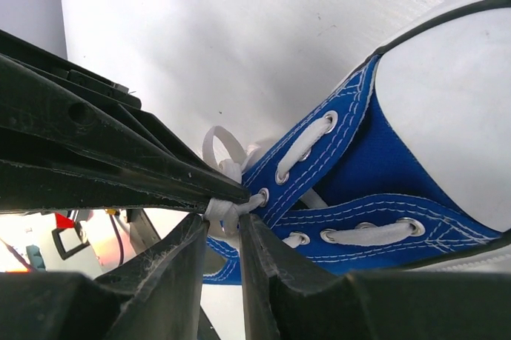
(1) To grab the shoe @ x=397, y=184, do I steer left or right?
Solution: To grasp the shoe @ x=397, y=184, the jaws have to slide right.
